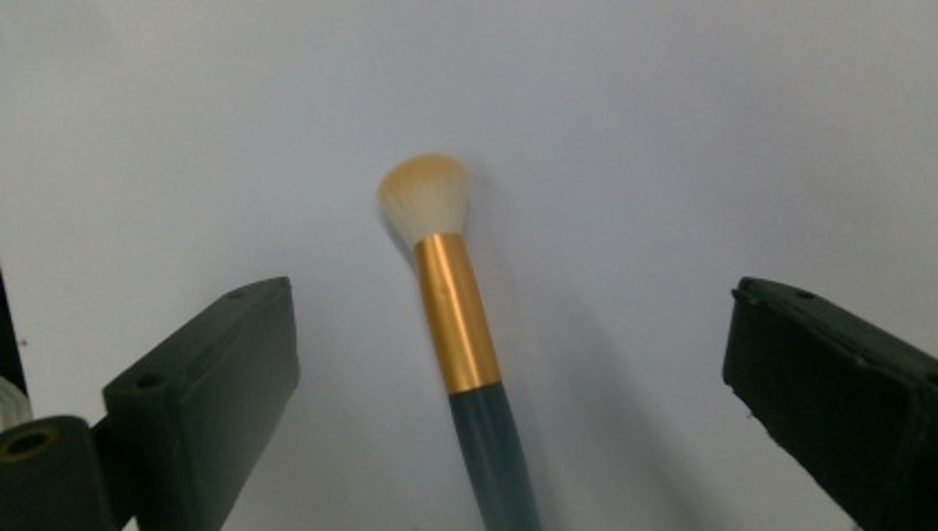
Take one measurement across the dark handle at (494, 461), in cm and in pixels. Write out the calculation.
Real span ≈ 1.6 cm
Edges: (467, 469), (520, 455)
Span in the image = sqrt((520 - 467)^2 + (469 - 455)^2) = 55 px
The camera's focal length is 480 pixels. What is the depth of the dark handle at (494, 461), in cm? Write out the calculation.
Distance from the camera = focal length * real span / span in the image = 480 * 1.6 / 55 = 14.0 cm
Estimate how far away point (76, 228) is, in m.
0.181
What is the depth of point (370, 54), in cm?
19.0
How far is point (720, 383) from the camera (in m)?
0.146
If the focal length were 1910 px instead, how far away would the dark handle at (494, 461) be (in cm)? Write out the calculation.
Distance from the camera = focal length * real span / span in the image = 1910 * 1.6 / 55 = 55.6 cm
